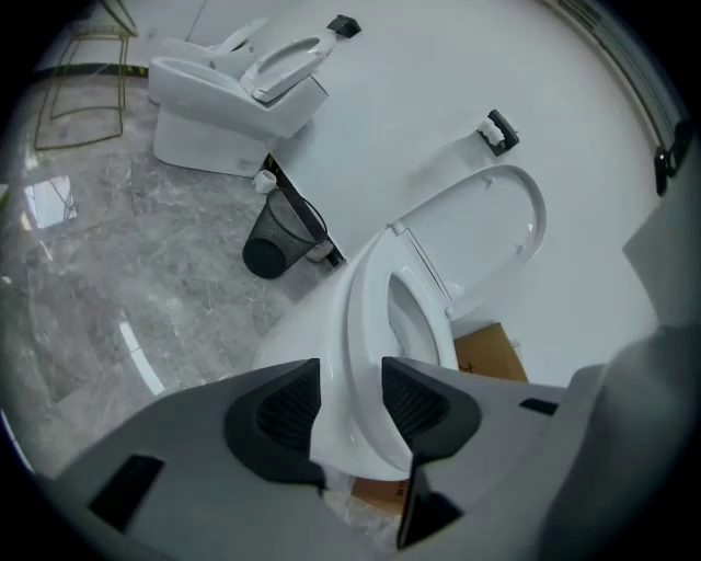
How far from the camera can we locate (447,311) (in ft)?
1.638

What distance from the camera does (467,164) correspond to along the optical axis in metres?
0.547

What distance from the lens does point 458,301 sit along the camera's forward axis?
489 mm

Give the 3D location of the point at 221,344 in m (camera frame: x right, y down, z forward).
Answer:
(-0.360, 0.177, 0.374)

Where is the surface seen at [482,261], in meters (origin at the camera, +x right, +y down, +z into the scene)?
(0.444, -0.067, 0.477)

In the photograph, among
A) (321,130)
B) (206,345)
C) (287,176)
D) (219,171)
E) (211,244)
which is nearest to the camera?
(206,345)

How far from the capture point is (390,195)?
725 millimetres

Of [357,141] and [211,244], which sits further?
[357,141]

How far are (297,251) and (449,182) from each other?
2.292 ft

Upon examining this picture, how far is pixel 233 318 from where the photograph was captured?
17.07 inches

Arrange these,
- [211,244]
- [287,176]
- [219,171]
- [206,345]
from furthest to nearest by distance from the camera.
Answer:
[287,176]
[219,171]
[211,244]
[206,345]

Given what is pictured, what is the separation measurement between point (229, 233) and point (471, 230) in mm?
871

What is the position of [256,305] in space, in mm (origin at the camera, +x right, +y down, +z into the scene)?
(-319, 82, 511)

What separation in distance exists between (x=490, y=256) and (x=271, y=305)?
30.72 inches

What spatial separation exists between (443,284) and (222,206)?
35.68 inches

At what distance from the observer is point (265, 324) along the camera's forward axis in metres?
0.499

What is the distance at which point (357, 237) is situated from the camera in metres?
0.859

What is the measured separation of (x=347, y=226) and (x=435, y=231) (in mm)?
491

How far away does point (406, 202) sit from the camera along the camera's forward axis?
709 millimetres

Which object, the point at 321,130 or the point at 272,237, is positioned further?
the point at 321,130

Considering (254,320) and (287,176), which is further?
(287,176)

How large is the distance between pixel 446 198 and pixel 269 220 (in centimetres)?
53.1

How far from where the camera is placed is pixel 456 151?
21.41 inches
